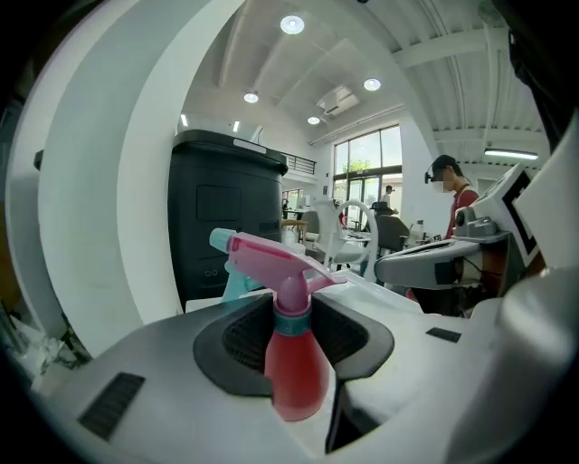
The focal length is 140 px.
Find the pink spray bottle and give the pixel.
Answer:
[294,362]

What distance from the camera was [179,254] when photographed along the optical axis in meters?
0.385

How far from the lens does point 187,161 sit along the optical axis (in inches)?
14.16

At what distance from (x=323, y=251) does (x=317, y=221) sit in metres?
0.389

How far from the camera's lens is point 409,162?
3.189 meters

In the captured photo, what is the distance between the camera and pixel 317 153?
6.356 meters

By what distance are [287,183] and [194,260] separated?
20.075 ft

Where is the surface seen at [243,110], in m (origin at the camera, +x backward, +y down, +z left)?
(-4.107, -4.651, 1.791)

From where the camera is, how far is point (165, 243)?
0.948 ft

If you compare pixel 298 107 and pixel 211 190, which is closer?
pixel 211 190

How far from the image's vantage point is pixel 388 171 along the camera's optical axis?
4.024 meters

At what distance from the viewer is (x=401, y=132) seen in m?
3.186

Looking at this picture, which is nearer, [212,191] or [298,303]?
[298,303]

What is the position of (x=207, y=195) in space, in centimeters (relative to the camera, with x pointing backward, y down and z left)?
(-41.7, -12.1, 28.2)

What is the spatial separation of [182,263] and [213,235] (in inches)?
17.67

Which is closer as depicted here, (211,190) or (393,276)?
(393,276)

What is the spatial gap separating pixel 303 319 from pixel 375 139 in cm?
641.0

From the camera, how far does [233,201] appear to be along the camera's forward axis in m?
0.482
